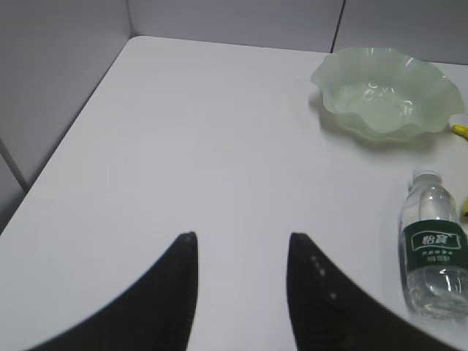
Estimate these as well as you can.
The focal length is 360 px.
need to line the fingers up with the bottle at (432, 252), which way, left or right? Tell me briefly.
Easy: right.
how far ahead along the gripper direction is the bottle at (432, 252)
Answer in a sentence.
I'd say 19.4 cm.
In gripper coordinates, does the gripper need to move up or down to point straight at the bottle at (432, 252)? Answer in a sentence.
Go down.
